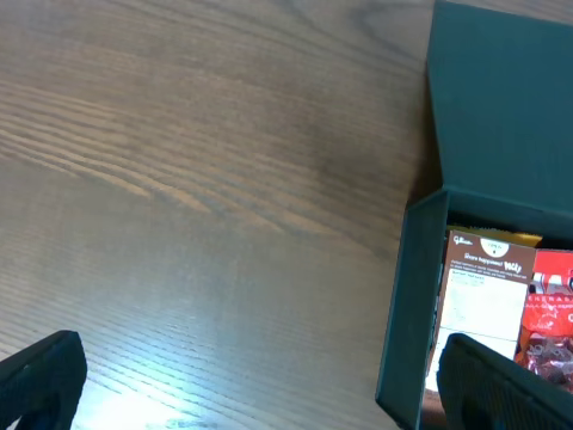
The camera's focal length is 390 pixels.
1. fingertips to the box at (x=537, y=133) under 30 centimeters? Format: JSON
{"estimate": false}
